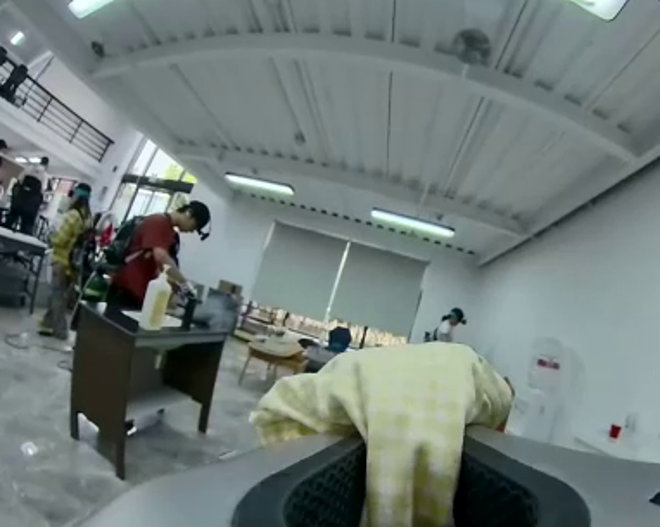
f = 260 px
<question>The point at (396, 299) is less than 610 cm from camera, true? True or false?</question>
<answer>True</answer>
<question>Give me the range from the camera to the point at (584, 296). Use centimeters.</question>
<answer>157.9 cm, roughly.</answer>
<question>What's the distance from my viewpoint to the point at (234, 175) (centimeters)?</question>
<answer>The depth is 406.2 cm.</answer>
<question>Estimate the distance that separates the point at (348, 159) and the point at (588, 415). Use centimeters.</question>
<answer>roughly 359.7 cm</answer>
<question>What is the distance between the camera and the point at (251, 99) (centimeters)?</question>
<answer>Roughly 271.0 cm from the viewpoint.</answer>
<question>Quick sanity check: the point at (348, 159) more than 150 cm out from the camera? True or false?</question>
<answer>True</answer>
